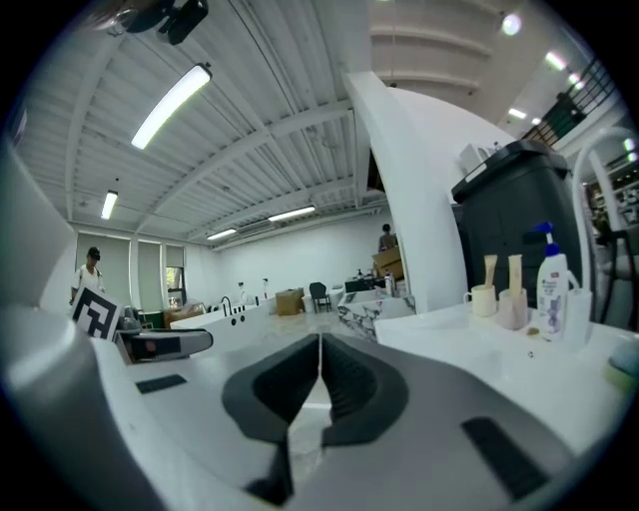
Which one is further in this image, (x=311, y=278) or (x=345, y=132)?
(x=311, y=278)

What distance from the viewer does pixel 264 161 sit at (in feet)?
6.571

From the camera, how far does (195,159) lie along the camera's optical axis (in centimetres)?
156.5

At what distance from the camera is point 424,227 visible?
64.0 centimetres

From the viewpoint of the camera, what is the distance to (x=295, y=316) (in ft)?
11.759

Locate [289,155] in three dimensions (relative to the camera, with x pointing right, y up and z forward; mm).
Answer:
(-493, 1579, 2011)

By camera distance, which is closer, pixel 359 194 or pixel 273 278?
pixel 359 194

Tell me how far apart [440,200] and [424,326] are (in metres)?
0.619

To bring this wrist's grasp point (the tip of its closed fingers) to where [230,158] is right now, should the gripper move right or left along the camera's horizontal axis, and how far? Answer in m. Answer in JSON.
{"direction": "left", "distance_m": 1.197}

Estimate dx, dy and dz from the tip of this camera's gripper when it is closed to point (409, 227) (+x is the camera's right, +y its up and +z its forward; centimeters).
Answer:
(47.8, 21.9, 61.8)

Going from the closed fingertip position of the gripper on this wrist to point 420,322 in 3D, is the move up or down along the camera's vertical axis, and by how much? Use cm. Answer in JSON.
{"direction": "down", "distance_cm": 17.8}

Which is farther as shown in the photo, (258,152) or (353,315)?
(258,152)

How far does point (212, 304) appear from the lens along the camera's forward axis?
4072mm

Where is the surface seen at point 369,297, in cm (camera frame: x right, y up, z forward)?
(40.6, -33.2, 120.3)

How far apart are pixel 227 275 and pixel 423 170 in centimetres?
519.6

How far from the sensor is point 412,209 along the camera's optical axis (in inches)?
25.84

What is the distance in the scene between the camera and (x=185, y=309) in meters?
3.088

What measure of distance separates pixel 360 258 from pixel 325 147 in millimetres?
2798

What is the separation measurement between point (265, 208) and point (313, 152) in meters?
1.718

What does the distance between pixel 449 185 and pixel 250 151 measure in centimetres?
251.5

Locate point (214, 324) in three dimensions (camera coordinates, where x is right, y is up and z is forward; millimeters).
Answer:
(-1413, -879, 1644)

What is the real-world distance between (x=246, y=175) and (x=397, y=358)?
290.7 centimetres

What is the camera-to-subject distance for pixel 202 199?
2427mm

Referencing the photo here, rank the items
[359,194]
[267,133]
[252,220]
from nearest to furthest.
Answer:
[267,133] → [359,194] → [252,220]

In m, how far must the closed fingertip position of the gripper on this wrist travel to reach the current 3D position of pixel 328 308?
3.973

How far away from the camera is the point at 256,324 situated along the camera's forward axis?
2.402 m

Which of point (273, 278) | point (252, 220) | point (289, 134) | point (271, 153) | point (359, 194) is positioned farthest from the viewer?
point (273, 278)
